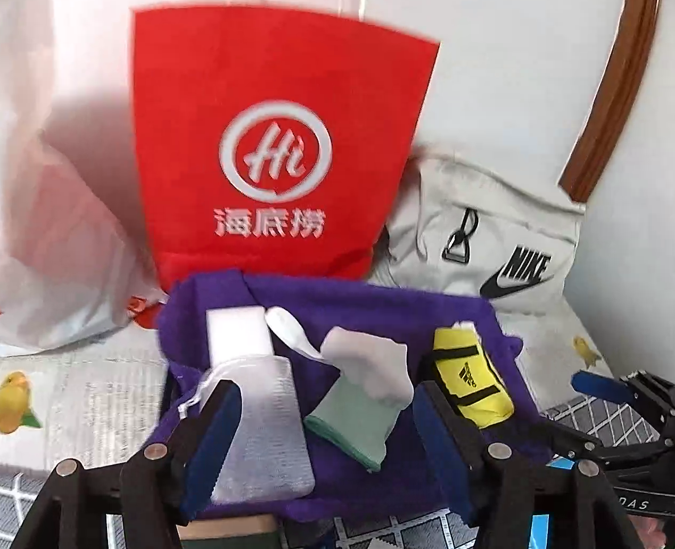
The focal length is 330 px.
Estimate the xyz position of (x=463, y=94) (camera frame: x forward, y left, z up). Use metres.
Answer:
(0.377, -0.173, 0.250)

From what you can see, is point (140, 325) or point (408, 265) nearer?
point (140, 325)

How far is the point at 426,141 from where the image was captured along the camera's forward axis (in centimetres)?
41.3

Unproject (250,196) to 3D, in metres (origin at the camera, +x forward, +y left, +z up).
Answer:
(0.258, 0.071, 0.065)

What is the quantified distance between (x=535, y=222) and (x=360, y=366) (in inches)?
12.09

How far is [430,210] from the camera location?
0.347m

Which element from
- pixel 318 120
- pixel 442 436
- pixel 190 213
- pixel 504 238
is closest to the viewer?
pixel 442 436

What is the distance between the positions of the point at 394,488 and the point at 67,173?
1.164 ft

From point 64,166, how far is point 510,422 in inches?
17.99

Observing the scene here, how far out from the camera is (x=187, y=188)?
239 mm

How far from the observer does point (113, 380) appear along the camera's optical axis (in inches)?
8.86

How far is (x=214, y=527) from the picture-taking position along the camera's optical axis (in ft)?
0.411

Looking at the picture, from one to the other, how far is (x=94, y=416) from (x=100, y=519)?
210 millimetres

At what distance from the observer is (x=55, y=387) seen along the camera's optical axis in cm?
19.7

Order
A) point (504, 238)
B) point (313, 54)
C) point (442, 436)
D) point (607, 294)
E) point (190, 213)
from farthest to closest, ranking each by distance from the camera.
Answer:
1. point (607, 294)
2. point (504, 238)
3. point (190, 213)
4. point (313, 54)
5. point (442, 436)

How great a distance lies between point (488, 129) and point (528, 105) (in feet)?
0.318

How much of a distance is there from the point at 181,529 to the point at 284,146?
0.262 metres

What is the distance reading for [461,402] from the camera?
0.836 feet

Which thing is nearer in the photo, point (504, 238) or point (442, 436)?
point (442, 436)

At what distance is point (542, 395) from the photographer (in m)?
0.322

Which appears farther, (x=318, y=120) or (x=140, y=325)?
(x=140, y=325)

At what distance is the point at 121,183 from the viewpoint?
0.994ft

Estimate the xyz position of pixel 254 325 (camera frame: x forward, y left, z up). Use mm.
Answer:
(260, 68, -41)
